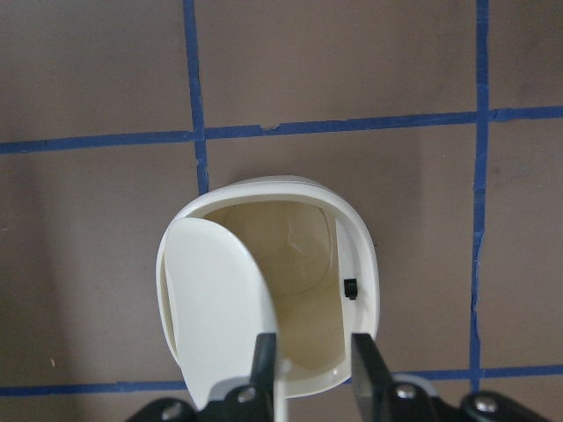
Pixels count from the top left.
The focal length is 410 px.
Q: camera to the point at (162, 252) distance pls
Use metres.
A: Approx. 0.240 m.
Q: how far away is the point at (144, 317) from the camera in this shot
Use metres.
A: Approx. 0.386 m.
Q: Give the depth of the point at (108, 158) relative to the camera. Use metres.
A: Approx. 0.360 m.
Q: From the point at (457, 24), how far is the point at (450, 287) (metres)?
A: Approx. 0.229 m.
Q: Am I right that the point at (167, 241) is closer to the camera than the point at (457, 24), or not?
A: Yes.
